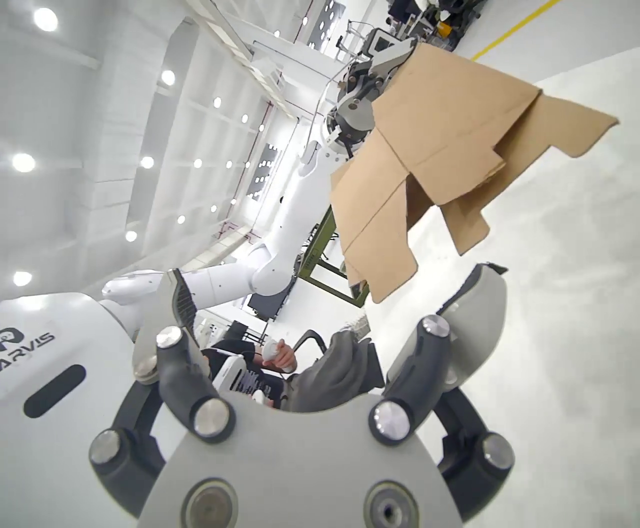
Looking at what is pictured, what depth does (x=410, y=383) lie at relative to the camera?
0.061 m

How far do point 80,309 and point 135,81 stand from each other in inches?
153.87

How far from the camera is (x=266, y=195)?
5726mm

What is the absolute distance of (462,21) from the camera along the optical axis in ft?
6.953

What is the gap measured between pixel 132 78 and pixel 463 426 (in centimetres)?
424.5

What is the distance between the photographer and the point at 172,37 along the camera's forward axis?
315.9 centimetres

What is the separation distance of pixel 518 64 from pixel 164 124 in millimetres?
4172

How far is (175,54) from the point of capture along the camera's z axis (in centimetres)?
320.3

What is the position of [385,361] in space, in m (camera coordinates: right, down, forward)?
(0.134, 0.224, 0.467)

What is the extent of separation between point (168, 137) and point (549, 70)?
438.2 cm

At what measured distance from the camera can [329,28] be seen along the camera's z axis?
4150 millimetres

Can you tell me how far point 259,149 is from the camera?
541.3 centimetres

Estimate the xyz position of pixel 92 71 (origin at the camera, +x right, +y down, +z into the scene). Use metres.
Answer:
(-2.615, -2.053, 2.483)

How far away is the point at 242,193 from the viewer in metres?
5.722

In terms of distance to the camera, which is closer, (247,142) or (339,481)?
(339,481)

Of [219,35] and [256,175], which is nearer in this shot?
[219,35]

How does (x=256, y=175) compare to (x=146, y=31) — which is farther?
(x=256, y=175)

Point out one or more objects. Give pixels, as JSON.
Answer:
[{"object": "carton", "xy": [440, 149]}]
